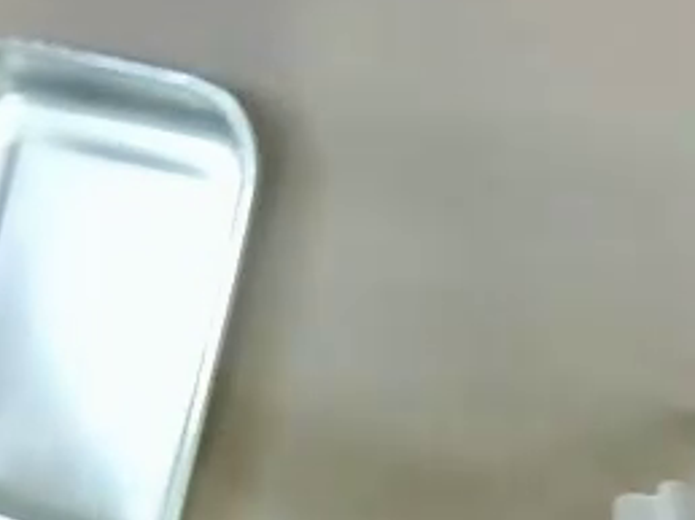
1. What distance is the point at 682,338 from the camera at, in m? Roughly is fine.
About 0.32 meters from the camera.
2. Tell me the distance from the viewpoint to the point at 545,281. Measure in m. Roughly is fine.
Estimated at 0.32 meters.
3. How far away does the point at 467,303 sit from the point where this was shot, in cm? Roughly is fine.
Roughly 33 centimeters.
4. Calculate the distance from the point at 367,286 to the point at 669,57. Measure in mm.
Estimated: 132 millimeters.
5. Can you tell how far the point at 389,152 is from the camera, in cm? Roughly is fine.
It's roughly 33 centimeters from the lens.
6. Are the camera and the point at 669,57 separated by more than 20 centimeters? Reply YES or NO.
YES.
